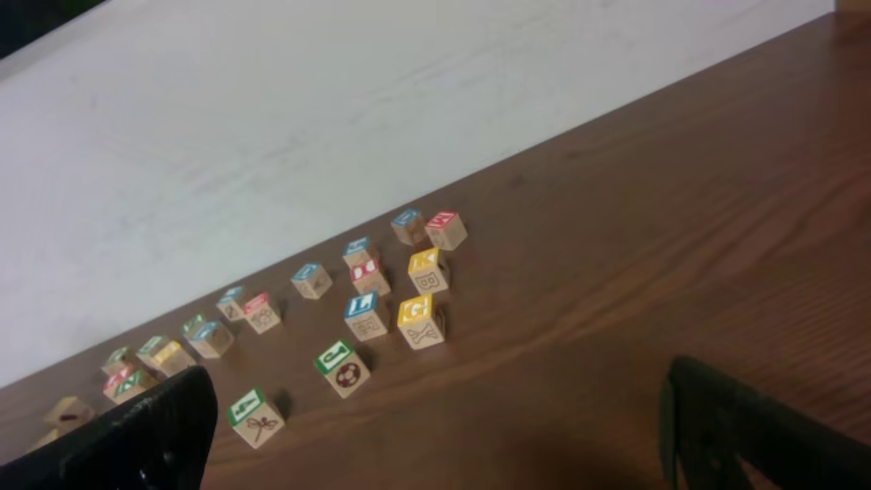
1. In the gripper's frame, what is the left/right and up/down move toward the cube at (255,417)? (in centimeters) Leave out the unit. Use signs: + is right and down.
-14.1, 20.0
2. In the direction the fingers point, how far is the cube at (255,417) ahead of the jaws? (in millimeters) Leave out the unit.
187
